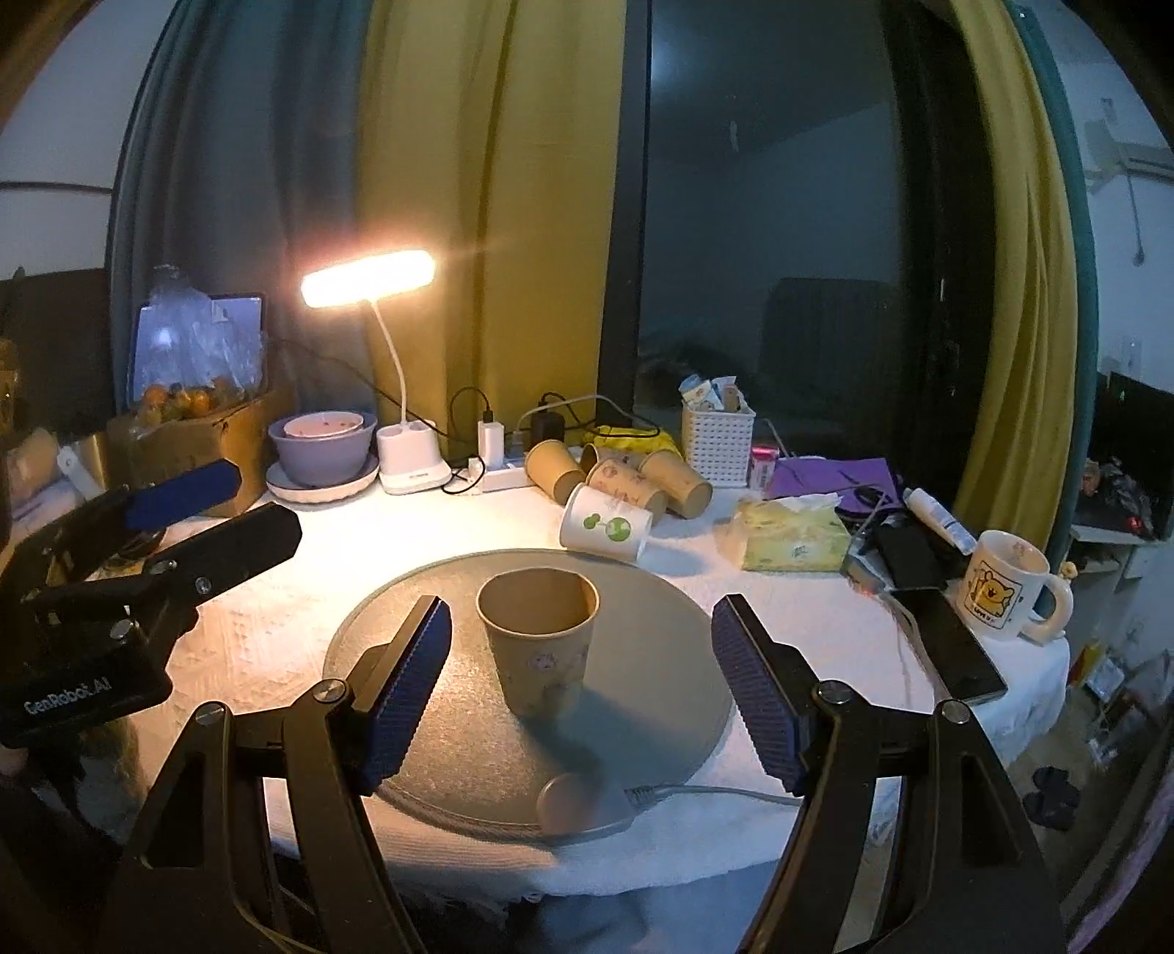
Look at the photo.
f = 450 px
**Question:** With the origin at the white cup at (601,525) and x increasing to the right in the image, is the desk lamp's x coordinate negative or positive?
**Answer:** Negative

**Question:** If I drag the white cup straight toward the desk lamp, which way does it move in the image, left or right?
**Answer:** Left

